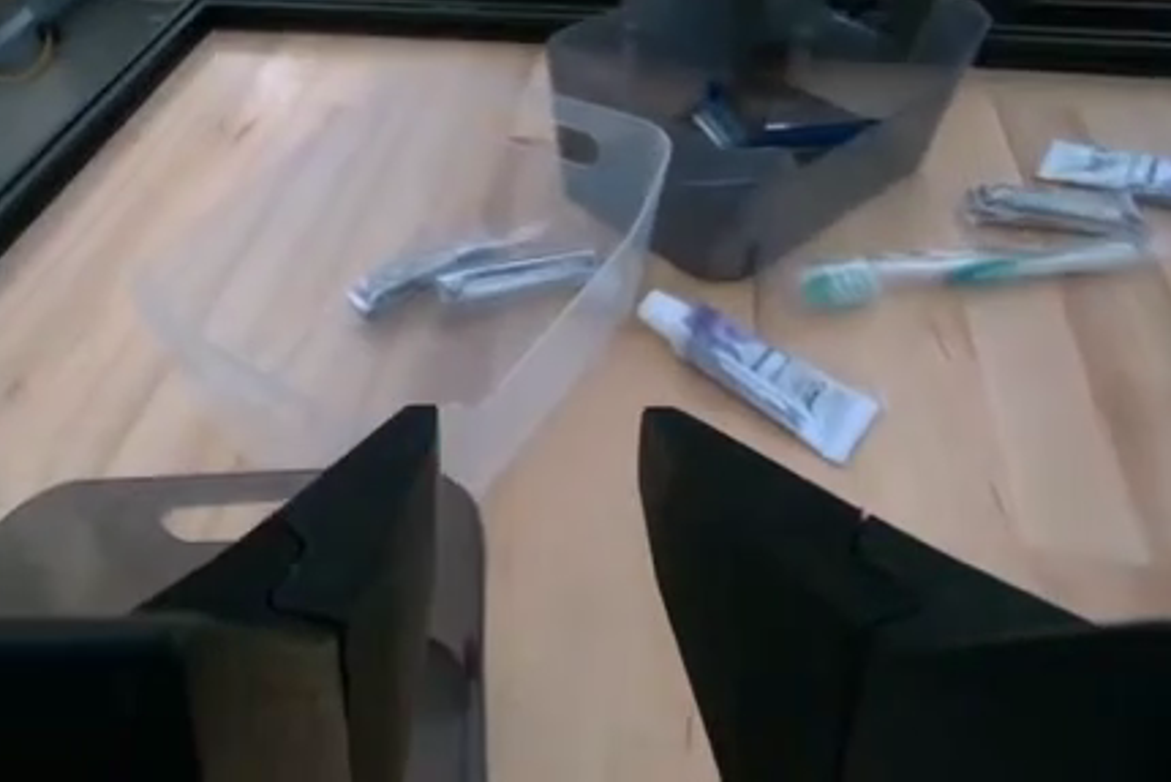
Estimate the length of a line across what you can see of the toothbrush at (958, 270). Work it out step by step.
Actual size ≈ 16.9 cm
Endpoints: (801, 290), (1147, 247)
Size in the image = √((1147 - 801)² + (290 - 247)²) = 349 px
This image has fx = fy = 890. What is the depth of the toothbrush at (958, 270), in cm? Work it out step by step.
Distance from the camera = focal length × actual size / size in the image = 890 × 16.9 / 349 = 43.1 cm
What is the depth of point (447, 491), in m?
0.245
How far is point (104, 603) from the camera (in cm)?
27.5
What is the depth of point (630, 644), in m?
0.290
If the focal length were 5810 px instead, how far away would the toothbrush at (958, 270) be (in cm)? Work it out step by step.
Distance from the camera = focal length × actual size / size in the image = 5810 × 16.9 / 349 = 281.3 cm
